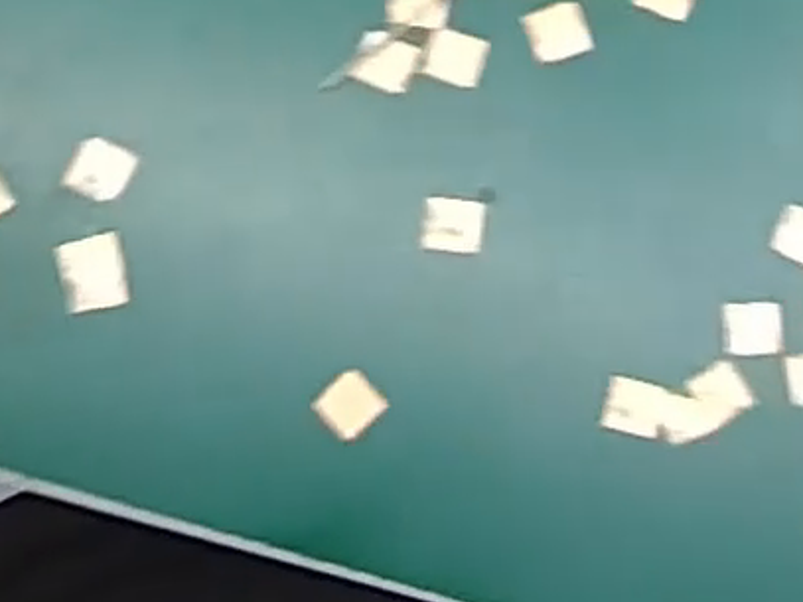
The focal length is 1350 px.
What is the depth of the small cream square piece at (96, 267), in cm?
40.3
